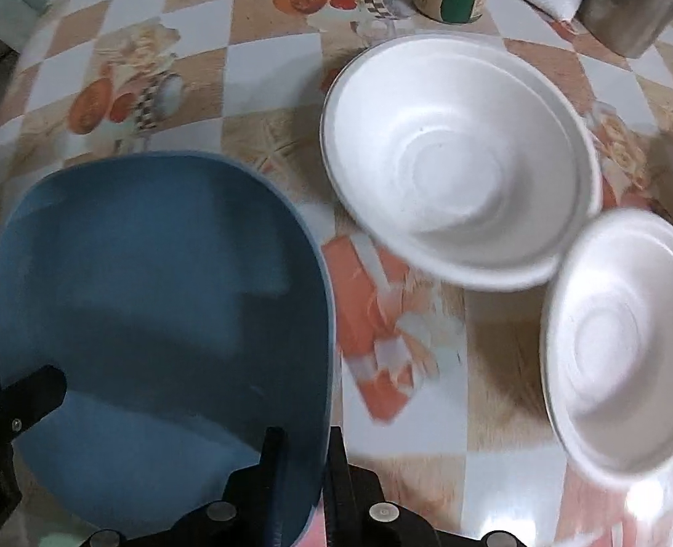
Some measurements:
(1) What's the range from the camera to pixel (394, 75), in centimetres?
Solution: 16.8cm
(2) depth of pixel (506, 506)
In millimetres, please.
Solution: 159mm
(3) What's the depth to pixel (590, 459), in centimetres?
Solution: 12.3cm
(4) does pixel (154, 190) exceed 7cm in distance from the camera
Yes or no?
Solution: yes
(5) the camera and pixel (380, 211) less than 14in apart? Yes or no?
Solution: yes
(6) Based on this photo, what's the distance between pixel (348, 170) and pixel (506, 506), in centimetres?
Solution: 18.3cm
